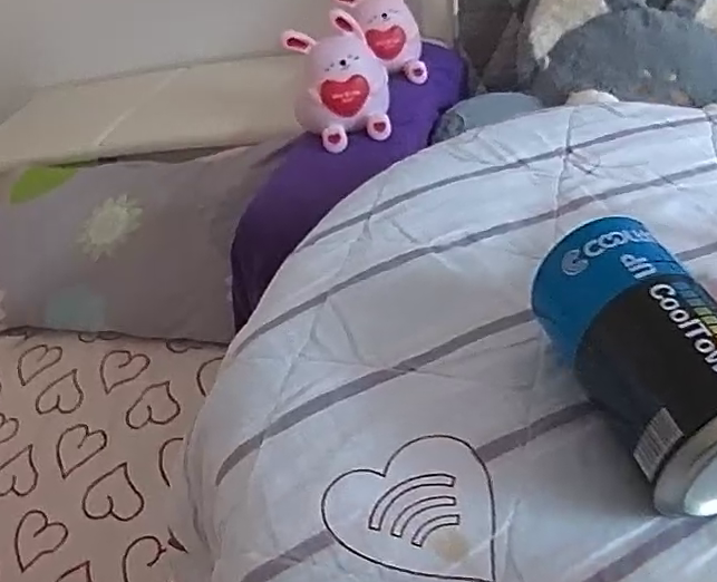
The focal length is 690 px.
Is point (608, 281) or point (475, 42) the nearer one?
point (608, 281)

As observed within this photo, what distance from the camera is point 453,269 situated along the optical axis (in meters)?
0.350

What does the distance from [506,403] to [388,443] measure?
0.051 metres

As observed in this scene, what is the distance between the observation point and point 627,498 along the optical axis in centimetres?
23.0

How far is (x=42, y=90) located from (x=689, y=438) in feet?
6.061

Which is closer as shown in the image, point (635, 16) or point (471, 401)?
point (471, 401)

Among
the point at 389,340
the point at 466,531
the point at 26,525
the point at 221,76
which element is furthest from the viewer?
the point at 221,76

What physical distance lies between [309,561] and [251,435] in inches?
2.75

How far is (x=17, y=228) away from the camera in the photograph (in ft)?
3.675

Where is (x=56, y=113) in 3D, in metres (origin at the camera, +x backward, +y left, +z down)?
(-1.486, 0.701, -0.450)

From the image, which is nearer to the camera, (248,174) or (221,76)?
(248,174)

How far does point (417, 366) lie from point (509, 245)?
0.101 m

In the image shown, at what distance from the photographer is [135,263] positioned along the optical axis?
101.0 centimetres

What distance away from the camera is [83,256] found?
3.423 feet

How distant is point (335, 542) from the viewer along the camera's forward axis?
0.234 m

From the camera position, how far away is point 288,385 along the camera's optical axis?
301 mm

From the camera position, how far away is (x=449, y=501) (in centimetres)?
24.0

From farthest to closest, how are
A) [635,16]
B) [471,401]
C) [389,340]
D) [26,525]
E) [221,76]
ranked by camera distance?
[221,76] > [635,16] > [26,525] > [389,340] > [471,401]

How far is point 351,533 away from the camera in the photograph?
0.236m

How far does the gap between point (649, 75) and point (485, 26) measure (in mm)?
287

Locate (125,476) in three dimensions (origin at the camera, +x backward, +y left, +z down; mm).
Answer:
(-825, 302, 227)

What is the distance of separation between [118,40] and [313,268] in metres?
1.407

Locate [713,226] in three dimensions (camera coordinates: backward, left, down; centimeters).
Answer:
(-36.3, -20.3, -4.6)
